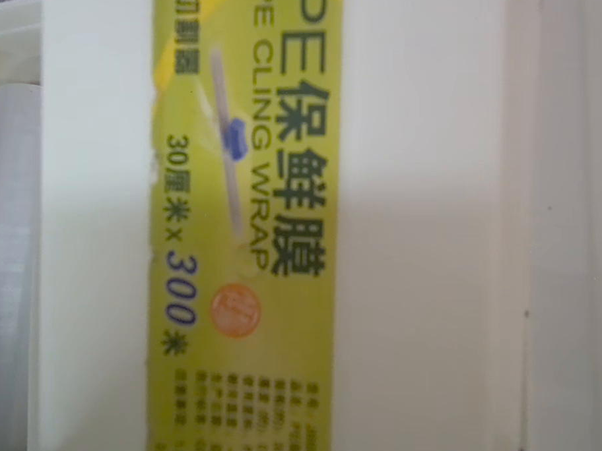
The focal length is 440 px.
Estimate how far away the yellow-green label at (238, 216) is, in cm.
7.0
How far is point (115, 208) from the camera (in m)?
0.07
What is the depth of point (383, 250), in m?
0.07
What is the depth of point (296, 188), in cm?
6.7
